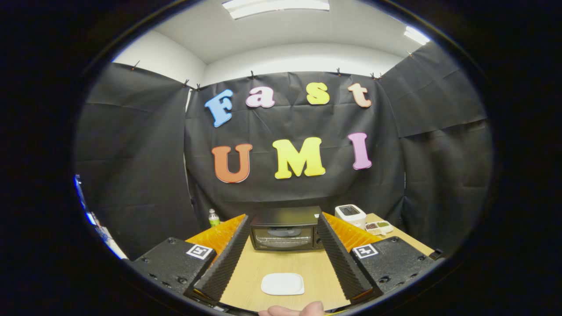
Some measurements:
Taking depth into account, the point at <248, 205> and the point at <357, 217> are seven hundred millimetres apart.
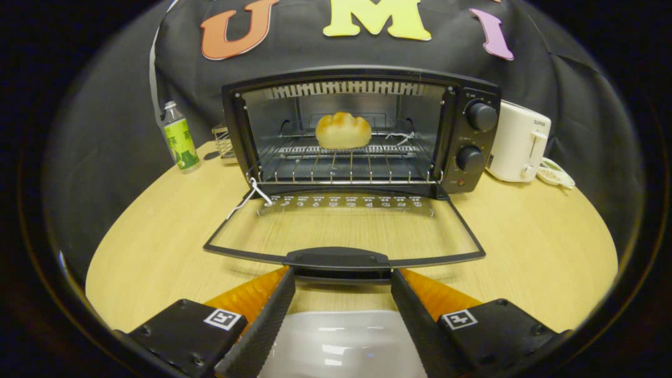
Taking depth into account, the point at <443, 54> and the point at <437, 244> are six hundred sixty-three millimetres apart.
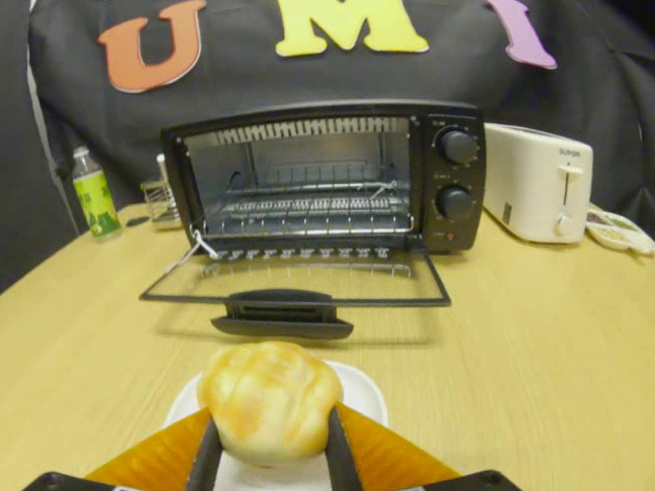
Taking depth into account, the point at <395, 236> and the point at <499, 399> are two hundred eighteen millimetres apart.
